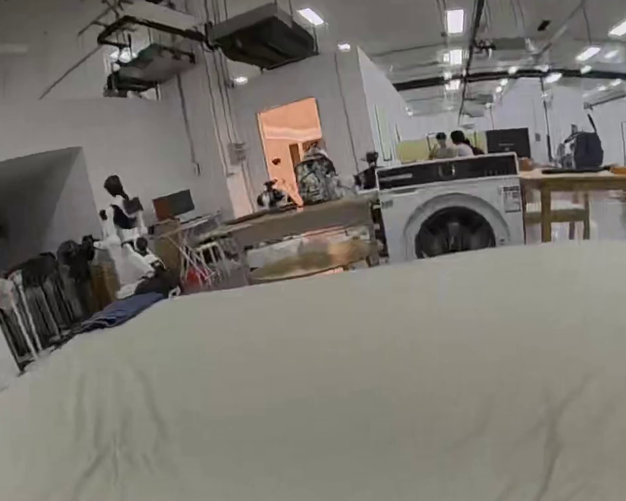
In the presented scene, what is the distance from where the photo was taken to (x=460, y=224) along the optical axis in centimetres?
156.9

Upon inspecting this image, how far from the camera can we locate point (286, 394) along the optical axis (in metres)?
0.53

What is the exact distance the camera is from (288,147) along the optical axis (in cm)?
706.1

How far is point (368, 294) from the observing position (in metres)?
0.90

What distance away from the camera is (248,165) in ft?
23.29

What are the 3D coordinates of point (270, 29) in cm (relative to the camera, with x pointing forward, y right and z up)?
(522.5, -75.5, 332.9)

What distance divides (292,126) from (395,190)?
5.78 meters

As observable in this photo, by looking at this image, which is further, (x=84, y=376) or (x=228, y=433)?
(x=84, y=376)

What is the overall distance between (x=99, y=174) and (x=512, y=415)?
597.7cm

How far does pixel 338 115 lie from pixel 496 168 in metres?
5.46

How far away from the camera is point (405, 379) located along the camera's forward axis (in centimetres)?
48.8

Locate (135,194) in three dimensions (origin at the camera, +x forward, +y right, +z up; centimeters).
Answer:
(564.8, -275.7, 98.2)

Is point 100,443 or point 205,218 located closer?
point 100,443

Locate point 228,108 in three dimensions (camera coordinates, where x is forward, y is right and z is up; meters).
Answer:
(6.781, -1.600, 2.636)

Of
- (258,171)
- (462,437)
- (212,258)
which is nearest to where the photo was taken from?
(462,437)

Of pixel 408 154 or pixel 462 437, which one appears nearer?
pixel 462 437

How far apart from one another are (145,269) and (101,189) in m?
1.96

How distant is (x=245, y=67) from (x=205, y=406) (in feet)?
24.01

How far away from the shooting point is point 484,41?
7.11 m

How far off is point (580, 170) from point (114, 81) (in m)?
6.52

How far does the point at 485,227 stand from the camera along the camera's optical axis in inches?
60.36

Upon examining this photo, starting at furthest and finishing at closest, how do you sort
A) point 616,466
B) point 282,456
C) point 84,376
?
point 84,376, point 282,456, point 616,466

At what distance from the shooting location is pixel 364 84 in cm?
633.7
